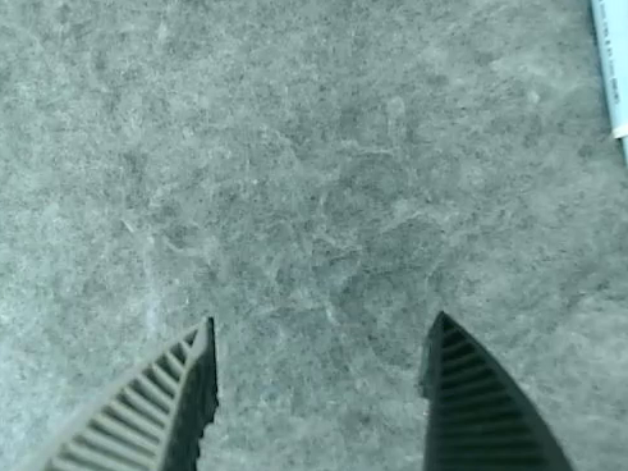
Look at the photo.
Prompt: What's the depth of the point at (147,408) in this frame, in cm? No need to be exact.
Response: 10 cm from the camera.

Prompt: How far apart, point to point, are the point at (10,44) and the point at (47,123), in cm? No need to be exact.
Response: Roughly 3 cm.

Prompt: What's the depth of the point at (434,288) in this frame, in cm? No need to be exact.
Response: It's roughly 17 cm from the lens.

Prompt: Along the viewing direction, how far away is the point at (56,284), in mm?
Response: Its depth is about 168 mm.

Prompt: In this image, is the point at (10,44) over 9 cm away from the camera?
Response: Yes.

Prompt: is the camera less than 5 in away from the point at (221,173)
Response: No.

